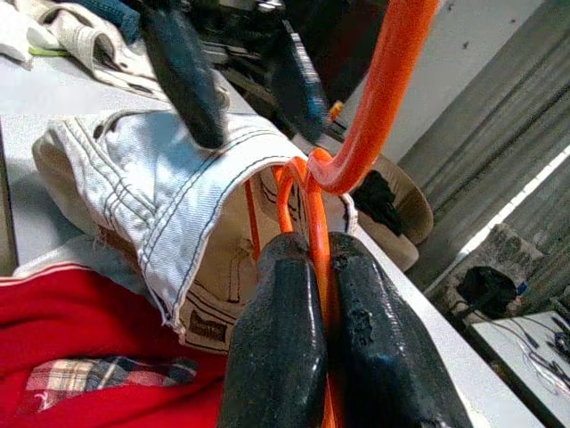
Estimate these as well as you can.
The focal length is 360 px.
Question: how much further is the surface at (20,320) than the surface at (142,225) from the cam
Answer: around 3.7 cm

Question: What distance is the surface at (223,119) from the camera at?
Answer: around 14.5 cm

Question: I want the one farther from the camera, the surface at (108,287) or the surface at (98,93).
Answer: the surface at (98,93)

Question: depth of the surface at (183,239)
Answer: around 16.6 cm

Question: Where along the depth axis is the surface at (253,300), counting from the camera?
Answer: around 6.8 cm

